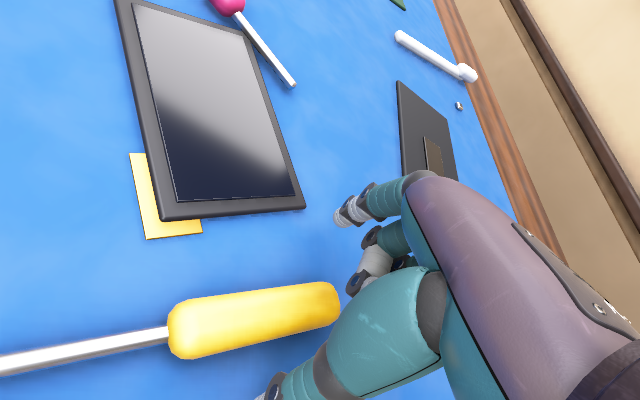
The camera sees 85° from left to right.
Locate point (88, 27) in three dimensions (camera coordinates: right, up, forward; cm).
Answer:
(-13.6, 10.1, 20.5)

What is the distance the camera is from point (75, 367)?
13.7 cm

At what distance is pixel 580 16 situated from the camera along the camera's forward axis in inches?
39.32

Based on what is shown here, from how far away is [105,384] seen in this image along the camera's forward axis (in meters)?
0.140

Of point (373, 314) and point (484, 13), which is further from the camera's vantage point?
point (484, 13)

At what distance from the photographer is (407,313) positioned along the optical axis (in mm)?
93

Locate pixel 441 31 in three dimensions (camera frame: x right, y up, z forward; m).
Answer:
(0.236, 0.328, 0.677)

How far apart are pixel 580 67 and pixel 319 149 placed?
1045 millimetres

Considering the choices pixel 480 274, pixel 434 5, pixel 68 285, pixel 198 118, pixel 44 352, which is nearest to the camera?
pixel 480 274

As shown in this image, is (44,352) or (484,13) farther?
(484,13)

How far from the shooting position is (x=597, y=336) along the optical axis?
0.227 feet

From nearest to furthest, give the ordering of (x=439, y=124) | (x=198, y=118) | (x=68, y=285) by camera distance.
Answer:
(x=68, y=285), (x=198, y=118), (x=439, y=124)

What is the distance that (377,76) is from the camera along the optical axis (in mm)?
416

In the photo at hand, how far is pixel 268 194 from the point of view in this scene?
0.225m

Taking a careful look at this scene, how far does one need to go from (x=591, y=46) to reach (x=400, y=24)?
75.8 centimetres

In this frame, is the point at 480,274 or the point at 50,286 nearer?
the point at 480,274

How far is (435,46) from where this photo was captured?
61.1 cm

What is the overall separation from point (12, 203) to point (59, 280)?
3.8cm

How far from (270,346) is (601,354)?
6.14 inches

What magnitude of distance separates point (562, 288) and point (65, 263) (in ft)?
0.586

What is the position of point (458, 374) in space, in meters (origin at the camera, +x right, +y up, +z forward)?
(0.031, -0.039, 0.077)

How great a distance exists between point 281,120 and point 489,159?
388mm

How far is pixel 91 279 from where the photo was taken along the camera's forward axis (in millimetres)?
152
